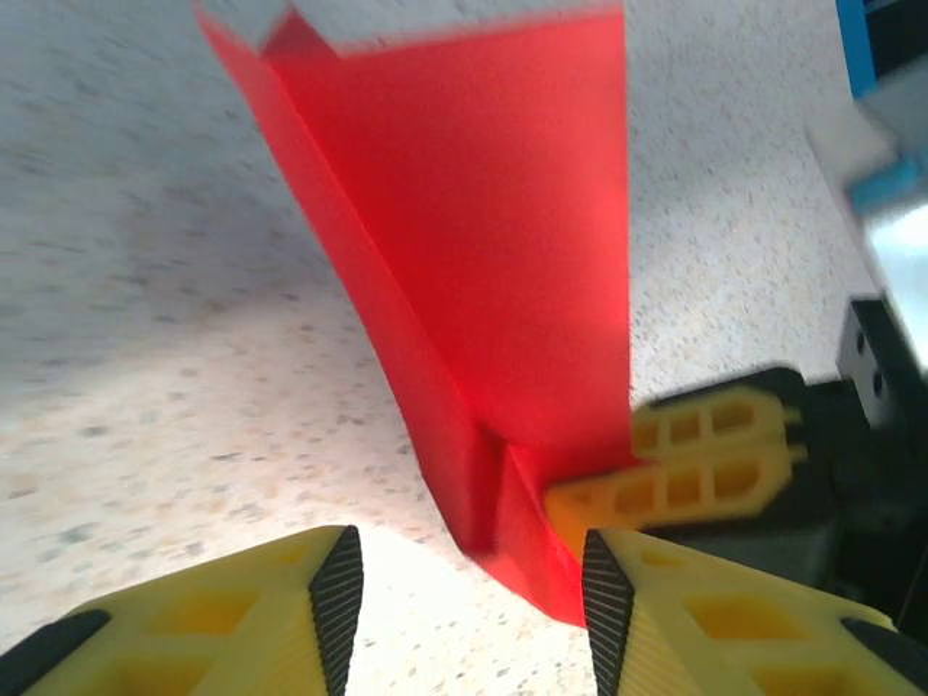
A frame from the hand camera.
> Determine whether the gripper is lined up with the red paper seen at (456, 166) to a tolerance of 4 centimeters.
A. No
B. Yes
A. No
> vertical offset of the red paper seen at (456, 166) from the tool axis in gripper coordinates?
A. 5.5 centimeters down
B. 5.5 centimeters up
B. 5.5 centimeters up
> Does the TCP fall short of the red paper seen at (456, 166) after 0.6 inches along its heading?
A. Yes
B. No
A. Yes
